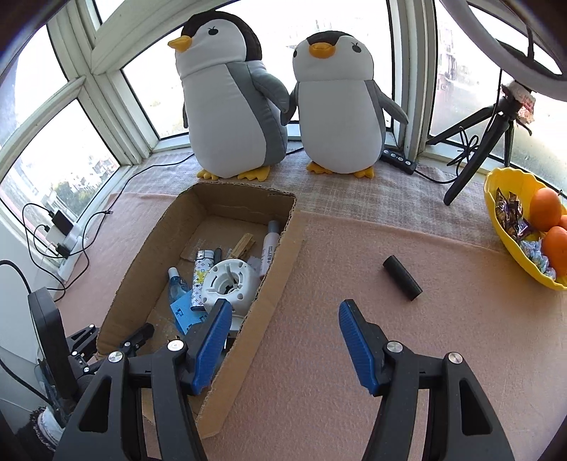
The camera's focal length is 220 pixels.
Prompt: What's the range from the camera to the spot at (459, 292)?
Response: About 7.2 in.

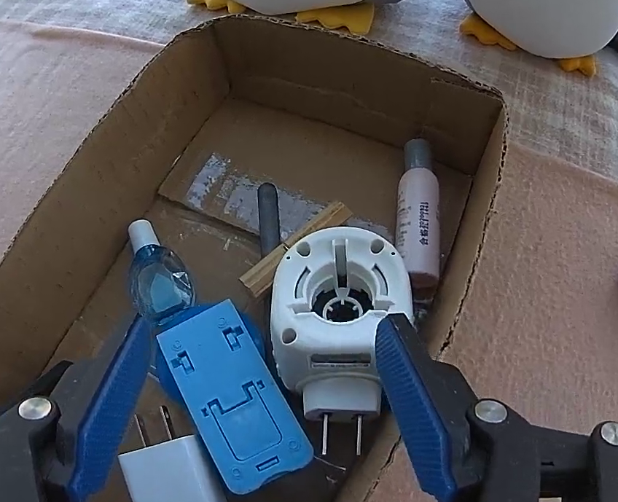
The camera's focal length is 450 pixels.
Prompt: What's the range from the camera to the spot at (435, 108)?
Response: About 7.9 in.

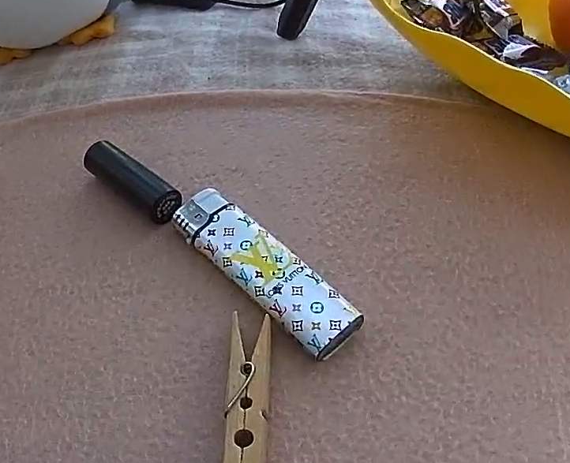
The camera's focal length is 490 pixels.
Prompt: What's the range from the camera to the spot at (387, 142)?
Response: About 8.9 in.

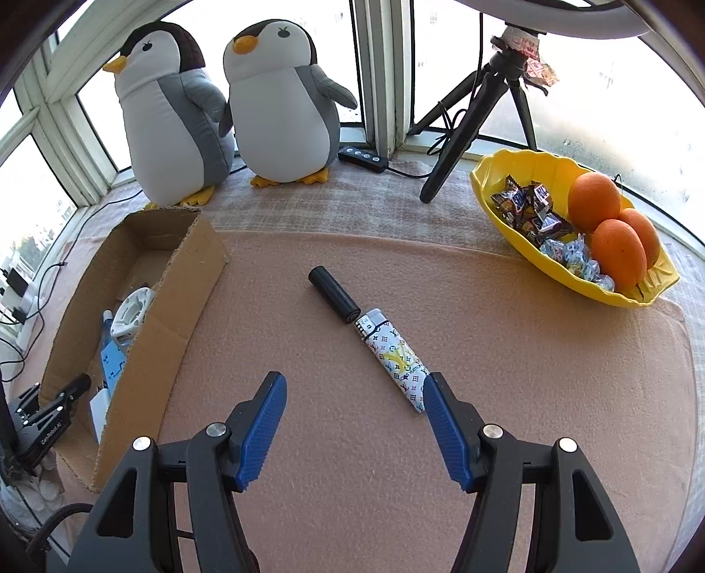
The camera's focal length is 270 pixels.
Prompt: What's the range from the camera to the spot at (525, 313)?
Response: About 7.8 in.

